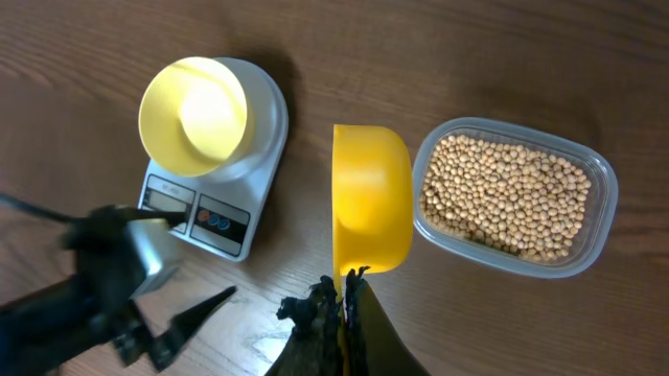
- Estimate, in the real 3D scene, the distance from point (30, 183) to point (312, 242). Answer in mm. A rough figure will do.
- 410 millimetres
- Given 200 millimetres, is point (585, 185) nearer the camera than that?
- no
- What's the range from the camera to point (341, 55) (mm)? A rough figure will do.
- 394 millimetres
